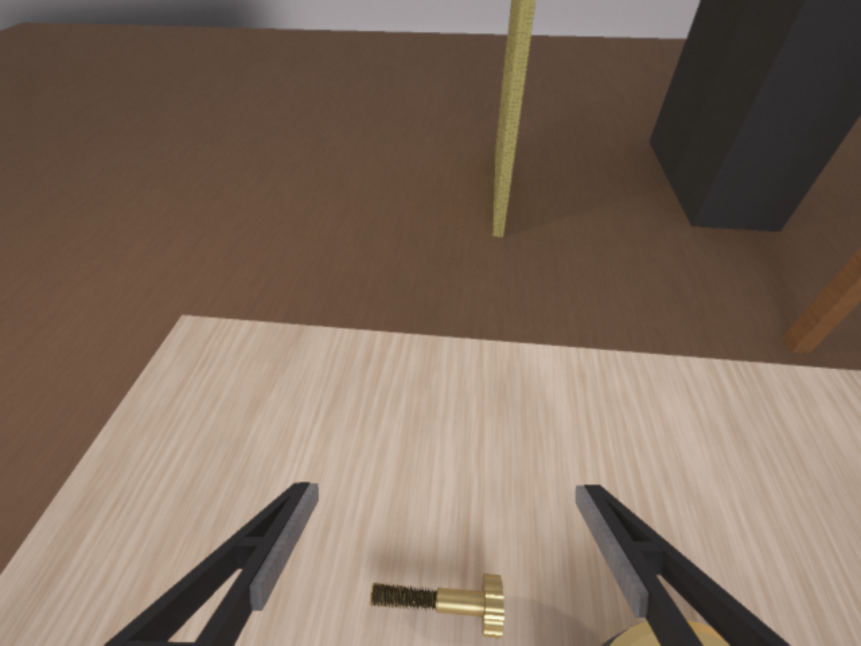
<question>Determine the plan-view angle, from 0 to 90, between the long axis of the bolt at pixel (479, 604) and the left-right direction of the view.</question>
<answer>5 deg.</answer>
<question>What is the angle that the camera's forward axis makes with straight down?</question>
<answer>43 deg.</answer>
